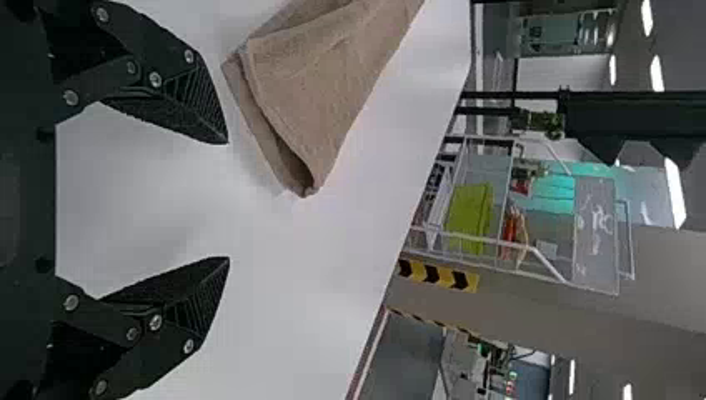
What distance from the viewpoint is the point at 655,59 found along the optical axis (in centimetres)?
584.0

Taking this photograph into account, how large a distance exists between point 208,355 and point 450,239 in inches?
68.90

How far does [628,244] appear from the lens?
207.2cm

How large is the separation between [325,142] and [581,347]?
269.3 centimetres

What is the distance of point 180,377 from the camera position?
299 millimetres

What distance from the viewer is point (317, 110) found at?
393mm

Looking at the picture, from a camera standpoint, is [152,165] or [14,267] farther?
[152,165]

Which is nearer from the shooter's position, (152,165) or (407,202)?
(152,165)

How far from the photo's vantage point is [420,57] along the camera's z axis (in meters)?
0.74

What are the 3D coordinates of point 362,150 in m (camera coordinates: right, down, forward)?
(0.005, -0.072, 0.550)

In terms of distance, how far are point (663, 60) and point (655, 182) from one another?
14.893ft

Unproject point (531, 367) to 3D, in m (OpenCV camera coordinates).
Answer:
(4.836, 4.712, 10.002)

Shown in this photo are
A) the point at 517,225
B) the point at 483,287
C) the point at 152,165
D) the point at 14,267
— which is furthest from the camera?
the point at 483,287

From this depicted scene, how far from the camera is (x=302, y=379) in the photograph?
1.535 feet

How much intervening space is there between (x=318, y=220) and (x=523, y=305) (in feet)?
7.20

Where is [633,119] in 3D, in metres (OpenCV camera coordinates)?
(1.551, -0.447, 2.020)

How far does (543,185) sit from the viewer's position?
2492 millimetres

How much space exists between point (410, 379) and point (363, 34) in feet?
15.31

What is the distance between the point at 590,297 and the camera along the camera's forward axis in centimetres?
206.7

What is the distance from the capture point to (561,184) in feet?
7.95

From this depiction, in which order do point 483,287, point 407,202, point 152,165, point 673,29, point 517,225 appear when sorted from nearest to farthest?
point 152,165, point 407,202, point 517,225, point 483,287, point 673,29

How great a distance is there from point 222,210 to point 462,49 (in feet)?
3.04

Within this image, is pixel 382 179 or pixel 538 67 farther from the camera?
pixel 538 67
